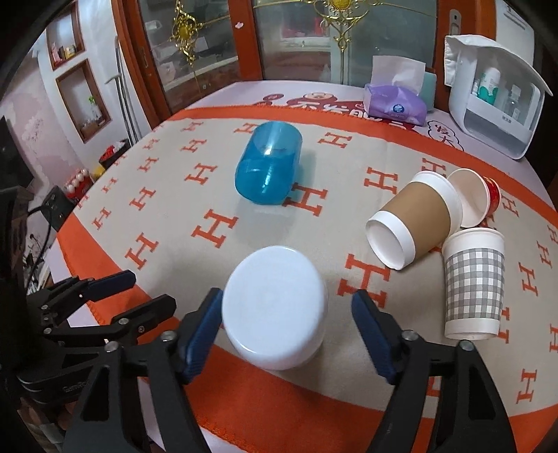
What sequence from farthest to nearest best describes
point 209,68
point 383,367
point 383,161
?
1. point 209,68
2. point 383,161
3. point 383,367

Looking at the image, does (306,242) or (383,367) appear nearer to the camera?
(383,367)

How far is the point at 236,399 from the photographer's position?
5.28 inches

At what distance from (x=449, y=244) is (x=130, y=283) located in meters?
0.302

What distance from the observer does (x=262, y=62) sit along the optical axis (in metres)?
0.593

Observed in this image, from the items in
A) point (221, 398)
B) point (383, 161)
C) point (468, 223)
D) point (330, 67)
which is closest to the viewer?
point (221, 398)

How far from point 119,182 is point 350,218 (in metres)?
0.452

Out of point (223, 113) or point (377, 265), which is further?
point (223, 113)

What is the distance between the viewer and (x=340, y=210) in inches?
9.27

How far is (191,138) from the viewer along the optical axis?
1.259ft

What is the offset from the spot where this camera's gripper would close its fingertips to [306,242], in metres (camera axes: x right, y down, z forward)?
(0.017, -0.034, 0.087)

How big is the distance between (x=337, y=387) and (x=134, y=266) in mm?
257

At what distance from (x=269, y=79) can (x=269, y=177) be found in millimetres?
708

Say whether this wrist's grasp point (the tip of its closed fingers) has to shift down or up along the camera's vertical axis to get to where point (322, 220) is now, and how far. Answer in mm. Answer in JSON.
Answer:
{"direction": "up", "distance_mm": 58}

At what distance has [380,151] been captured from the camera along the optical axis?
301 mm

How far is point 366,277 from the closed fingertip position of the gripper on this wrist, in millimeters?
92

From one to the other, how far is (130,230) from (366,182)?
13.35 inches

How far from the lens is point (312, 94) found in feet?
1.583

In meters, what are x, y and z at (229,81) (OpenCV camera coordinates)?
(-0.536, -1.438, 1.490)

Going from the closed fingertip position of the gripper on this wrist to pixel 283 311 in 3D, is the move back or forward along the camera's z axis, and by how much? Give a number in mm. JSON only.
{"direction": "back", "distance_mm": 40}

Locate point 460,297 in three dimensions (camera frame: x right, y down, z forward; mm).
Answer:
(136, 46, 124)

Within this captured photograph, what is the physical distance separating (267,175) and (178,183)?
173mm

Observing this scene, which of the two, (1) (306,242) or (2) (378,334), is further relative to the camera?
(1) (306,242)

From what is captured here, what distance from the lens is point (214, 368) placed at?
0.150 m

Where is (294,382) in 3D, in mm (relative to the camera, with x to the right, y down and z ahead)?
(5, 113, 141)

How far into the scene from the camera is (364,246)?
0.206 metres

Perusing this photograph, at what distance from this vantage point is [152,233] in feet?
0.794
